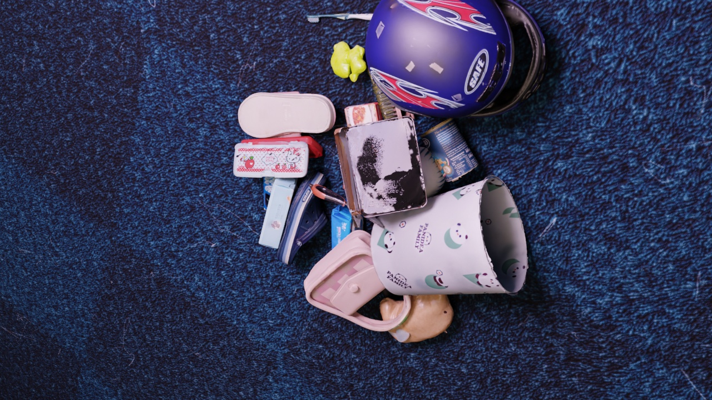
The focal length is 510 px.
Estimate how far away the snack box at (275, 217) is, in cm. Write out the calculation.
Edges: (286, 178), (267, 246)
Actual size across the line of sight ≈ 17.0 cm
Size in pixels = √((286 − 267)² + (246 − 178)²) = 71 px
Distance from the camera = focal length × actual size ÷ size in pixels = 510 × 17.0 ÷ 71 = 122.1 cm
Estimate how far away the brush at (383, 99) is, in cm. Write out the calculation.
Edges: (369, 69), (414, 118)
Actual size across the line of sight ≈ 13.5 cm
Size in pixels = √((414 − 369)² + (118 − 69)²) = 67 px
Distance from the camera = focal length × actual size ÷ size in pixels = 510 × 13.5 ÷ 67 = 102.8 cm
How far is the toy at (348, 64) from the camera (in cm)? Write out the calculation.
Edges: (343, 41), (343, 78)
Actual size across the line of sight ≈ 7.8 cm
Size in pixels = 78 − 41 = 37 px
Distance from the camera = focal length × actual size ÷ size in pixels = 510 × 7.8 ÷ 37 = 107.5 cm
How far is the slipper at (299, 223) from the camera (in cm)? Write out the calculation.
Edges: (315, 172), (290, 262)
Actual size across the line of sight ≈ 22.4 cm
Size in pixels = √((315 − 290)² + (262 − 172)²) = 93 px
Distance from the camera = focal length × actual size ÷ size in pixels = 510 × 22.4 ÷ 93 = 122.8 cm
